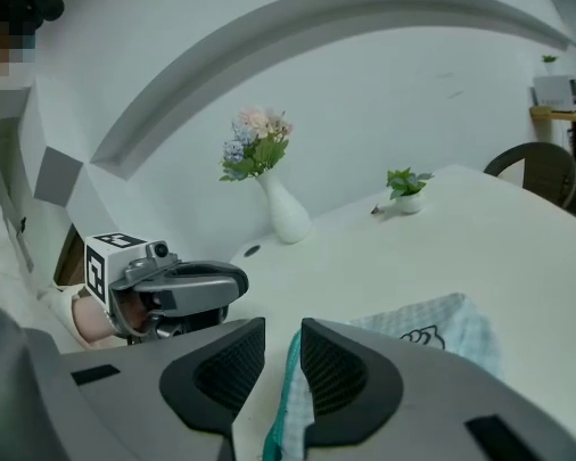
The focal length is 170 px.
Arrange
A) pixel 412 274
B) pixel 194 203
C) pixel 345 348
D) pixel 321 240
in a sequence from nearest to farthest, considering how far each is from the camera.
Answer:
pixel 345 348 < pixel 412 274 < pixel 321 240 < pixel 194 203

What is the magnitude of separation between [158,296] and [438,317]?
276 mm

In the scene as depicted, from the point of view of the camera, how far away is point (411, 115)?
1.788ft

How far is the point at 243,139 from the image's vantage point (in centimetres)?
31.0

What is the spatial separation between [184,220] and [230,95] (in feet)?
1.849

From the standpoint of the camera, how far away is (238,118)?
0.314 m

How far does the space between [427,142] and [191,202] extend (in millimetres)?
1061

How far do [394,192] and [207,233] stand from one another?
0.737 meters

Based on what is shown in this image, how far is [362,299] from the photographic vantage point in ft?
0.695

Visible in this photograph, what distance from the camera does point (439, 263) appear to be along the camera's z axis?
18.7 cm

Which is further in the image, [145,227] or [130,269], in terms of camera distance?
[145,227]

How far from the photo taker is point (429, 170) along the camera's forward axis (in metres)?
0.629

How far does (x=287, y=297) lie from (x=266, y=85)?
0.691 metres

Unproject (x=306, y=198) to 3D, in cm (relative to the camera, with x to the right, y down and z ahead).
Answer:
(7.6, -12.9, 69.0)

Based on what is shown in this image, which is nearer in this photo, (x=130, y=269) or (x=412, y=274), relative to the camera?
(x=130, y=269)

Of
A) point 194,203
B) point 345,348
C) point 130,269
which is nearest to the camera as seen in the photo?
point 345,348

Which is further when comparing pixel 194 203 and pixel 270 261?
pixel 194 203

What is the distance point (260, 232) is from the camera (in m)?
0.749

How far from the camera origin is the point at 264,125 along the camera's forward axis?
0.315 metres

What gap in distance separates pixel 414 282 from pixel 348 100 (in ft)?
2.157

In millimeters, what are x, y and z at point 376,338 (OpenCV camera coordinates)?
(44, 53, 71)

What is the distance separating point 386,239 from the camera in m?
0.292

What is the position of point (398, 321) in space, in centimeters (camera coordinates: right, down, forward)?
(12.4, 10.1, 15.9)
